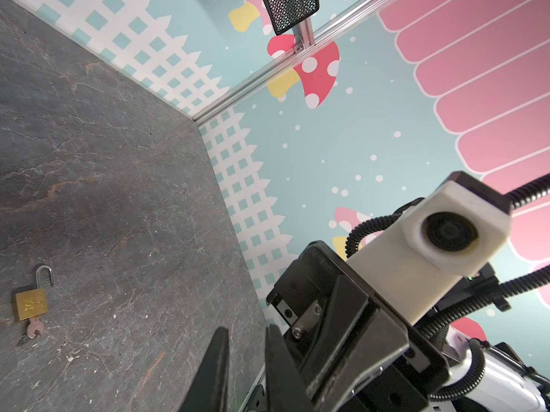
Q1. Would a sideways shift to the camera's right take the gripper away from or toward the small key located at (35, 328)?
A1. Away from

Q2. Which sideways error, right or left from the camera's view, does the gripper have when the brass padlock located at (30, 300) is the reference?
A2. Right

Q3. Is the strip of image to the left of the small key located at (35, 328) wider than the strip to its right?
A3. No

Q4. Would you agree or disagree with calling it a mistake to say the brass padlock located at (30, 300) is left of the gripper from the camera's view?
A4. Disagree

